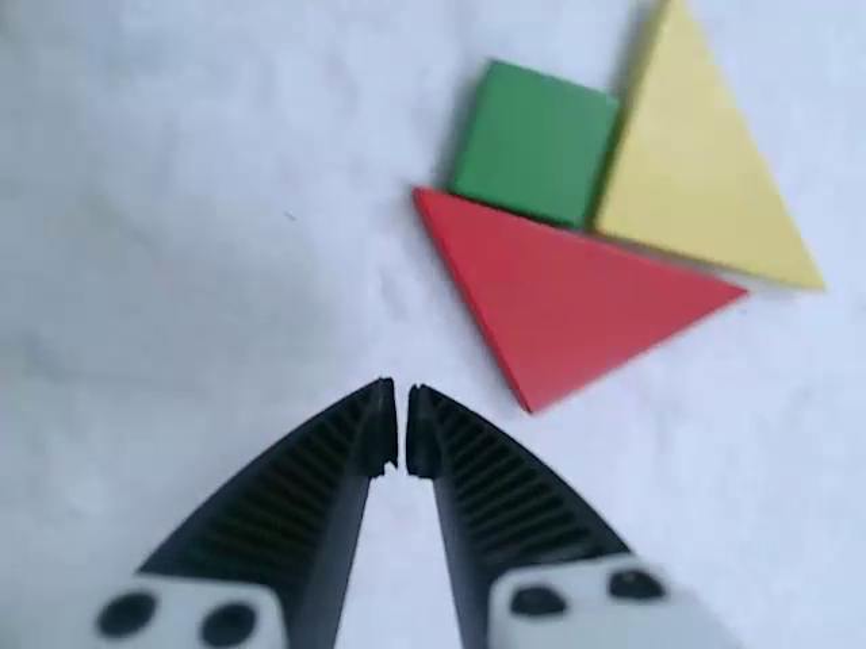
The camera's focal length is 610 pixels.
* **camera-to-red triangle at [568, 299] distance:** 159 millimetres
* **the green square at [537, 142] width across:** 39 millimetres
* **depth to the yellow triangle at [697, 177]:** 163 millimetres
